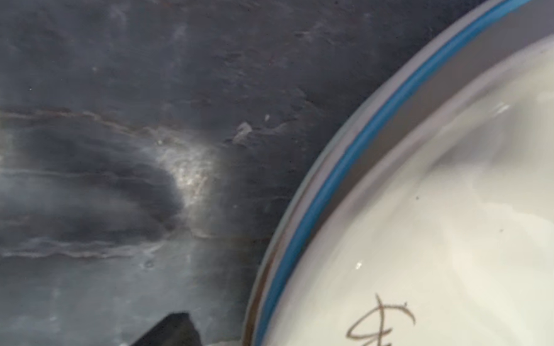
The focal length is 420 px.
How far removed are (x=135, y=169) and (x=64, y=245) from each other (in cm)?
2.3

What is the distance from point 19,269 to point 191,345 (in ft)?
0.15

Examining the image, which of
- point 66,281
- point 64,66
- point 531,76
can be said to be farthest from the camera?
point 66,281

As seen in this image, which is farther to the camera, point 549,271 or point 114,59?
point 549,271

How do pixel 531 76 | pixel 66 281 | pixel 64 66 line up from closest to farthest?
1. pixel 531 76
2. pixel 64 66
3. pixel 66 281

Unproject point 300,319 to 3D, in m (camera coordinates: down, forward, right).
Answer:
(0.028, 0.098, 0.006)

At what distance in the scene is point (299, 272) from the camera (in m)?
0.09

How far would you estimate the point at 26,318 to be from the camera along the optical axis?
0.13 metres

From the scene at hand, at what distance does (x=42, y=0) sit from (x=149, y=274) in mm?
69

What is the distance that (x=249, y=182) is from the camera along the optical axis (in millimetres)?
130

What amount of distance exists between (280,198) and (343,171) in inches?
1.80

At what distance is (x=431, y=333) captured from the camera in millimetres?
134

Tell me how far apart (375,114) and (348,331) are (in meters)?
0.06

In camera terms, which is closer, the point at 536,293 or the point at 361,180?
the point at 361,180

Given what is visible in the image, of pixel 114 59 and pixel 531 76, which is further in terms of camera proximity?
pixel 114 59

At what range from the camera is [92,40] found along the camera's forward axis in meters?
0.10

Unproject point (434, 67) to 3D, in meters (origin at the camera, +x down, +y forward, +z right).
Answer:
(-0.021, 0.085, 0.033)

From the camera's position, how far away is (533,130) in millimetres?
105

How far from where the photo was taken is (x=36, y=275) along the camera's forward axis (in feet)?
0.42

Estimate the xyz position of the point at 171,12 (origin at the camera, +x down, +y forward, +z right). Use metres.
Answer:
(-0.035, 0.105, -0.023)

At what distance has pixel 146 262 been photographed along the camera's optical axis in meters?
0.13

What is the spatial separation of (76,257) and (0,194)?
2.2cm

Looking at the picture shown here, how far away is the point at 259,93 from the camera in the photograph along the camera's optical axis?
11.8 cm
